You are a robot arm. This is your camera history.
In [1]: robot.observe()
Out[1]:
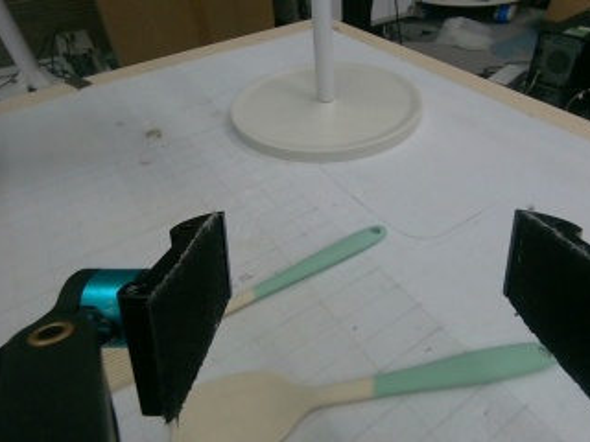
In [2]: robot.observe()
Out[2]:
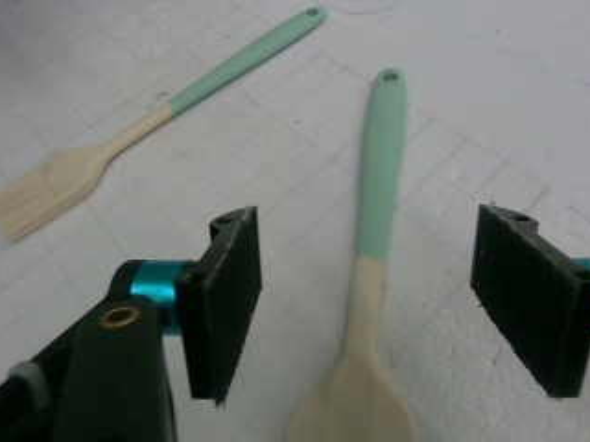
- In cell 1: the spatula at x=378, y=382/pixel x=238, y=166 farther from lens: pixel x=238, y=166
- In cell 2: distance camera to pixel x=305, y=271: 157 millimeters
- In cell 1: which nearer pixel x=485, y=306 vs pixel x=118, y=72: pixel x=485, y=306
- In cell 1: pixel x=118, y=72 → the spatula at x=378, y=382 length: 555 millimeters
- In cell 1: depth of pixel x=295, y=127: 398 millimeters
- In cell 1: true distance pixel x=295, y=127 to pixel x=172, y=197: 136 millimeters
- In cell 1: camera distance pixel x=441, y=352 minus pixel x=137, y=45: -1542 millimeters
